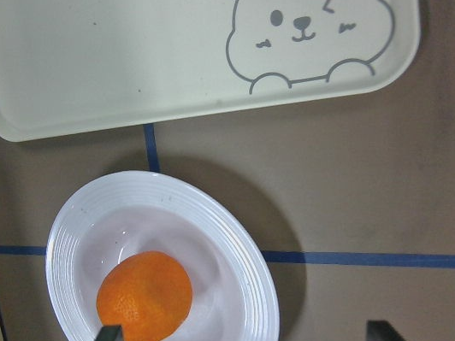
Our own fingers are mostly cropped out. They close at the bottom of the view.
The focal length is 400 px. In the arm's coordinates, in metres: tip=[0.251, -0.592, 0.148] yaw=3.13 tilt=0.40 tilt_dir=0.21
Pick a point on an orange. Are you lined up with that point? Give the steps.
Orange: at (145, 293)
Going straight down, the gripper lands at: (307, 230)
Offset right in the picture ≈ -0.109 m
Offset up in the picture ≈ -0.042 m
Picture right, in the arm's axes = (cos(yaw), sin(yaw)) = (cos(3.13), sin(3.13)) = (-1.000, 0.012)
Picture up, in the arm's axes = (-sin(yaw), cos(yaw)) = (-0.012, -1.000)
Move = offset right × picture right + offset up × picture up = -0.109 × (-1.000, 0.012) + (-0.042) × (-0.012, -1.000) = (0.110, 0.041) m
New position = tip + move = (0.251, -0.592) + (0.110, 0.041) = (0.361, -0.551) m
Length of the move = √(0.110² + 0.041²) = 0.117 m
Lined up (within 0.02 m)? 0.117 ≥ 0.02, so no
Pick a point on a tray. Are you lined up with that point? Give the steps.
Tray: at (73, 58)
Going straight down, the gripper lands at: (307, 230)
Offset right in the picture ≈ -0.201 m
Offset up in the picture ≈ 0.139 m
Picture right, in the arm's axes = (cos(yaw), sin(yaw)) = (cos(3.13), sin(3.13)) = (-1.000, 0.012)
Picture up, in the arm's axes = (-sin(yaw), cos(yaw)) = (-0.012, -1.000)
Move = offset right × picture right + offset up × picture up = -0.201 × (-1.000, 0.012) + 0.139 × (-0.012, -1.000) = (0.199, -0.141) m
New position = tip + move = (0.251, -0.592) + (0.199, -0.141) = (0.450, -0.733) m
Length of the move = √(0.199² + (-0.141)²) = 0.244 m
Lined up (within 0.02 m)? 0.244 ≥ 0.02, so no
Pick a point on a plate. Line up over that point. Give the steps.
Plate: at (127, 214)
Going straight down, the gripper lands at: (307, 230)
Offset right in the picture ≈ -0.148 m
Offset up in the picture ≈ 0.007 m
Picture right, in the arm's axes = (cos(yaw), sin(yaw)) = (cos(3.13), sin(3.13)) = (-1.000, 0.012)
Picture up, in the arm's axes = (-sin(yaw), cos(yaw)) = (-0.012, -1.000)
Move = offset right × picture right + offset up × picture up = -0.148 × (-1.000, 0.012) + 0.007 × (-0.012, -1.000) = (0.148, -0.009) m
New position = tip + move = (0.251, -0.592) + (0.148, -0.009) = (0.399, -0.601) m
Length of the move = √(0.148² + (-0.009)²) = 0.148 m
Lined up before moving (within 0.02 m)? 0.148 ≥ 0.02, so no
